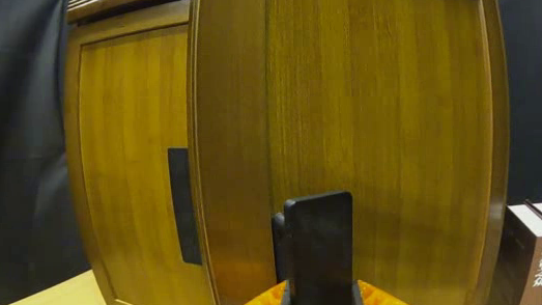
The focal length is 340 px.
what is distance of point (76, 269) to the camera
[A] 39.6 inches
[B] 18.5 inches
[A] 39.6 inches

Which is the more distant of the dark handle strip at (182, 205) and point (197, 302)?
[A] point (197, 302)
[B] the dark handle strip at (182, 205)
[A] point (197, 302)

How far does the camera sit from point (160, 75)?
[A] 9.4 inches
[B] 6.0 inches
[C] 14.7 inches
[C] 14.7 inches

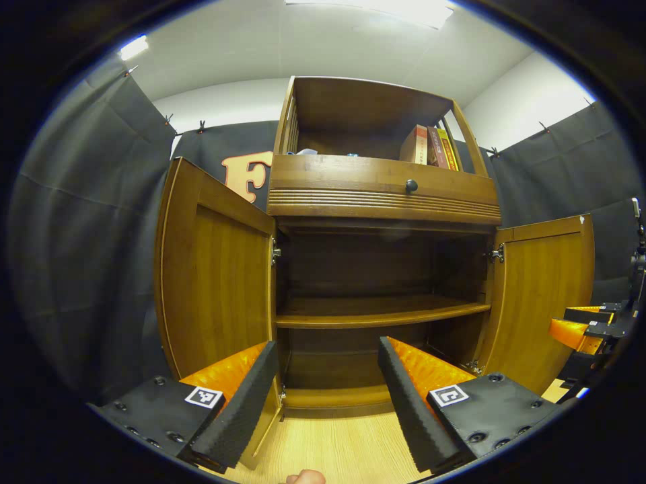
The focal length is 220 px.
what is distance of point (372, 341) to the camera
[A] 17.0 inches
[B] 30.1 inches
[B] 30.1 inches

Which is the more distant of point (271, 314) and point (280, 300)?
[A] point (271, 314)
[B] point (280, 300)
[B] point (280, 300)

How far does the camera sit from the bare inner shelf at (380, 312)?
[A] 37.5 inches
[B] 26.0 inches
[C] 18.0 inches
[C] 18.0 inches

